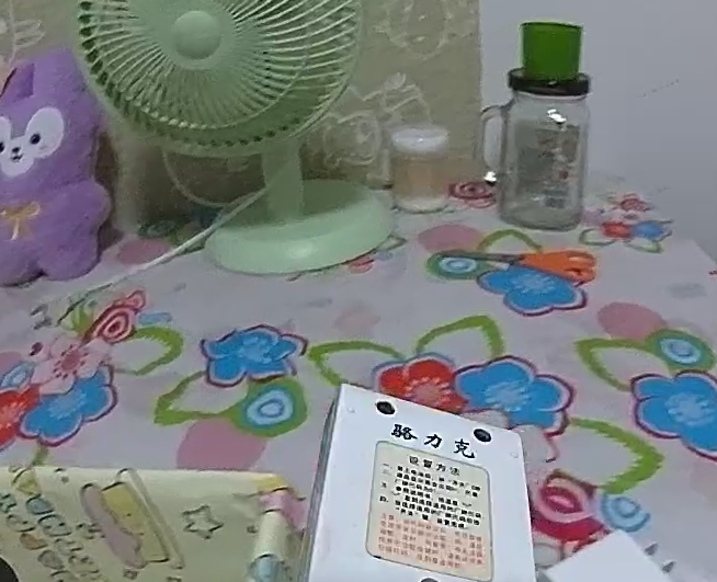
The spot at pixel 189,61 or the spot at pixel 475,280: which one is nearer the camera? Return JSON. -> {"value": "spot at pixel 189,61"}
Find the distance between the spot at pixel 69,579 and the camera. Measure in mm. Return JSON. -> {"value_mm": 246}
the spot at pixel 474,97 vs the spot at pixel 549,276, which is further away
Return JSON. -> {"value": "spot at pixel 474,97"}
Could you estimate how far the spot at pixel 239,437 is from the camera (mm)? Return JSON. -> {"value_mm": 380}
